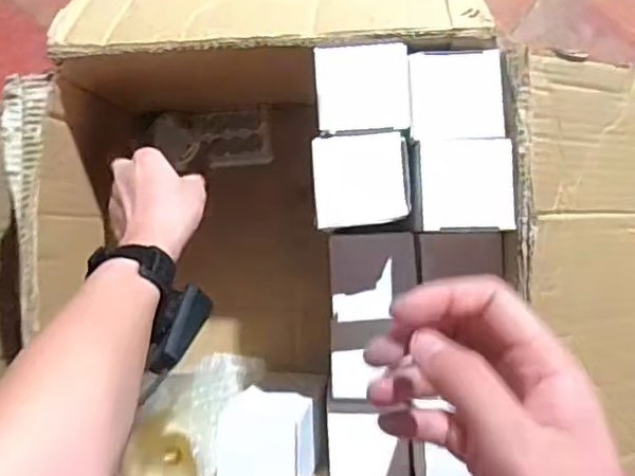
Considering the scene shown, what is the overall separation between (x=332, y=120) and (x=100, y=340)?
246 mm

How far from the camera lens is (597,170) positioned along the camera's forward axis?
564 millimetres

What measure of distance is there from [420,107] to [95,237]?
0.385 m

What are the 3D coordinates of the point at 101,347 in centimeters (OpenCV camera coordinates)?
(-12.6, 6.2, 37.2)

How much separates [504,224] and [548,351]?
0.248 m

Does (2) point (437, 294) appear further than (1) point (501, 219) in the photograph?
No

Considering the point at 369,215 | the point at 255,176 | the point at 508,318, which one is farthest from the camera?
the point at 255,176

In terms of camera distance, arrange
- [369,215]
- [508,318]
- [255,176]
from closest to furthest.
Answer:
[508,318]
[369,215]
[255,176]

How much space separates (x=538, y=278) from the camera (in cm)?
50.5

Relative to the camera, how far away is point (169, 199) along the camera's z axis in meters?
0.552

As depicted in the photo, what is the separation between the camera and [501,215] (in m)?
0.506

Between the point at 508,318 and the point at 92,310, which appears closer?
the point at 508,318

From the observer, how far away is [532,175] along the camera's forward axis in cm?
50.0

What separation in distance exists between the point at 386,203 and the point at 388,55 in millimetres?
121

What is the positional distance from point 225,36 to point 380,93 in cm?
14.0

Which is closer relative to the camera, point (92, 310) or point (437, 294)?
point (437, 294)

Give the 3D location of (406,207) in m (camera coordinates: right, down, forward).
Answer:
(0.070, -0.025, 0.500)

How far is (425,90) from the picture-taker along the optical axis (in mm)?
501

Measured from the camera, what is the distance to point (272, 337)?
0.740 m

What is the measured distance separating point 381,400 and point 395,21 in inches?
13.15

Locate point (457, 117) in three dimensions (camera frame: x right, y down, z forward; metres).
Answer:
(0.113, -0.098, 0.505)

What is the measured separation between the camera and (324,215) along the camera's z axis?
0.504 m

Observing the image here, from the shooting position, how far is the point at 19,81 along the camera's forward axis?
1.781 feet
